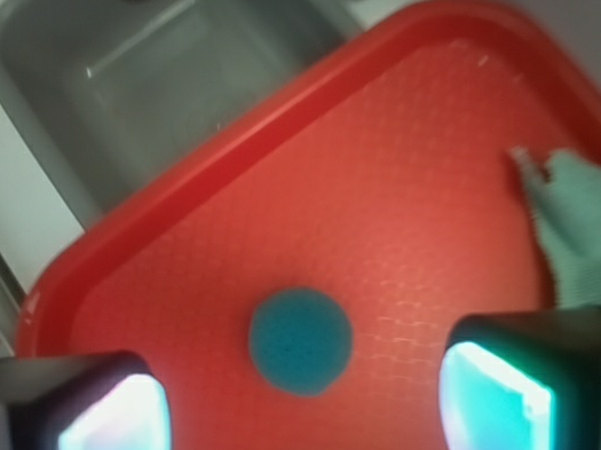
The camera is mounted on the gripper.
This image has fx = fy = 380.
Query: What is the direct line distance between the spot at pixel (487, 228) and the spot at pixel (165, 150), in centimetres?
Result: 18.9 cm or so.
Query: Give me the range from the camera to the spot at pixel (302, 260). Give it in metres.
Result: The spot at pixel (302, 260) sits about 0.169 m away.
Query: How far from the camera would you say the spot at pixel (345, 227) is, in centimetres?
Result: Maybe 17.1 cm.
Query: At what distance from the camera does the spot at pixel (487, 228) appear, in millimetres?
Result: 169 mm from the camera.
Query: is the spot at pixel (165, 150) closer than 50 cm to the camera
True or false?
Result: true
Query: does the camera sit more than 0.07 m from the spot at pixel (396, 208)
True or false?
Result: true
